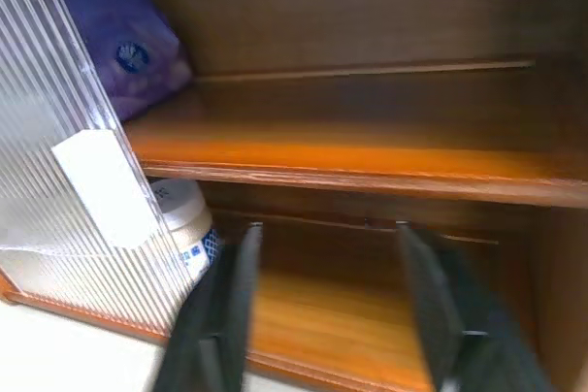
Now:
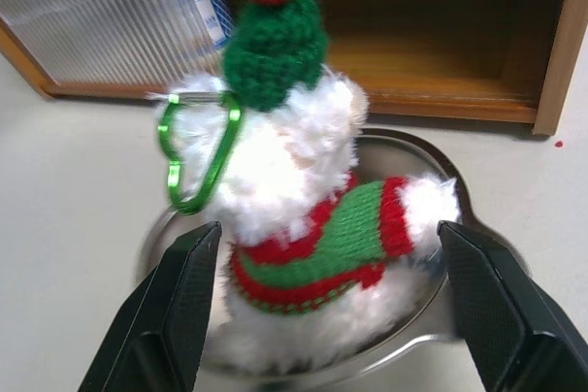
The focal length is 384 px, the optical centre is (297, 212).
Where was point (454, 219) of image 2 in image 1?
out of view
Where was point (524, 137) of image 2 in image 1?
out of view
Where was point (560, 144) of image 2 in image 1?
out of view
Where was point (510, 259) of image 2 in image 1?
on the gripper
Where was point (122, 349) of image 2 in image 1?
on the gripper
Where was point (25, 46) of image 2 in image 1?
out of view
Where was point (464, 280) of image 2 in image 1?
on the gripper
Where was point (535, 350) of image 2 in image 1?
on the gripper
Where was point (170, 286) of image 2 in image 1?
on the gripper
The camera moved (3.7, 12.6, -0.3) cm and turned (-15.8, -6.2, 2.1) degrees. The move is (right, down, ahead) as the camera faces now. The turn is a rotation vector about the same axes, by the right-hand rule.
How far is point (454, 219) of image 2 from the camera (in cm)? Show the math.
In image 1: out of view, so can't triangulate
Estimated depth ≈ 14.3 cm
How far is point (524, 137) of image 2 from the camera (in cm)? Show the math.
In image 1: out of view, so can't triangulate
Estimated depth ≈ 22.1 cm
